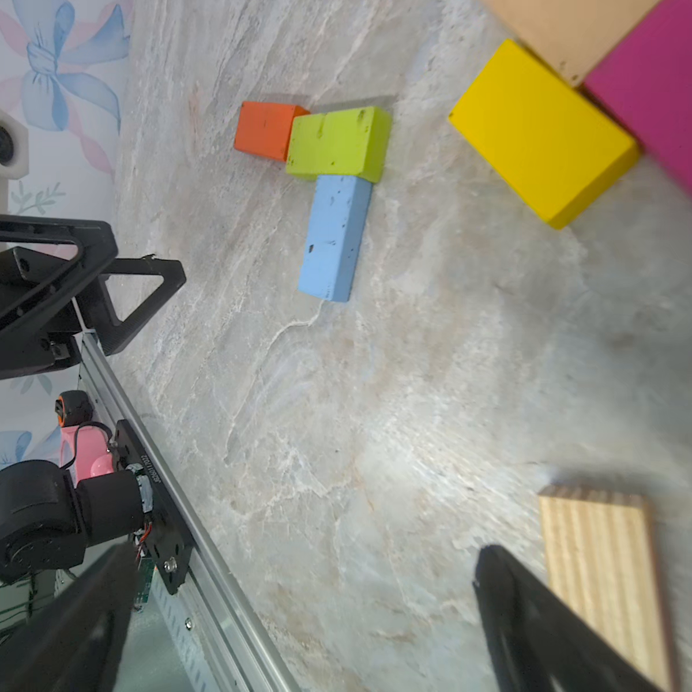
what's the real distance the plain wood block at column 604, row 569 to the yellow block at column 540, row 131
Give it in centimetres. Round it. approximately 14cm
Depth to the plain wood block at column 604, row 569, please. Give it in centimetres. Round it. approximately 13cm
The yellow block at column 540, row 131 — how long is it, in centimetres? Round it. approximately 6cm
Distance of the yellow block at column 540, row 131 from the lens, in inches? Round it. approximately 5in
